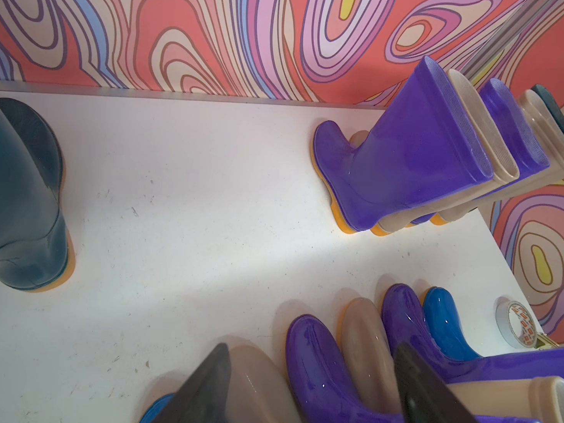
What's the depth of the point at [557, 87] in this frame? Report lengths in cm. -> Roughly 52 cm.
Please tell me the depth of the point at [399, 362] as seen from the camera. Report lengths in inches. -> About 3 in.
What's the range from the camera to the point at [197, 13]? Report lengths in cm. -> 44 cm, roughly.
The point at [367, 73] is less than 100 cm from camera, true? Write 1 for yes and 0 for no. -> 1
